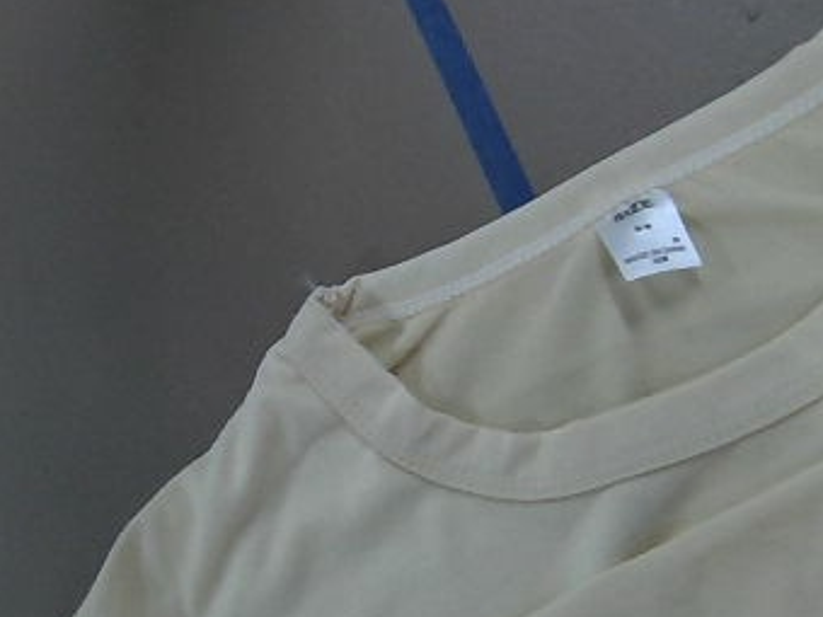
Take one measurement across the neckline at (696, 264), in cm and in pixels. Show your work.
Real size ≈ 8.1 cm
Edges: (627, 147), (785, 413)
Size in the image = √((785 - 627)² + (413 - 147)²) = 309 px
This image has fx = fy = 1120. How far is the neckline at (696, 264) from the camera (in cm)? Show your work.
Distance = focal length × real size / size in the image = 1120 × 8.1 / 309 = 29.4 cm
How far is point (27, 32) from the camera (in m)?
0.409
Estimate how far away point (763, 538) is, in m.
0.263
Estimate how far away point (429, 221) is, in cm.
32.4
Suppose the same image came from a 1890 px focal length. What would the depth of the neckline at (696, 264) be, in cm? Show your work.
Distance = focal length × real size / size in the image = 1890 × 8.1 / 309 = 49.5 cm
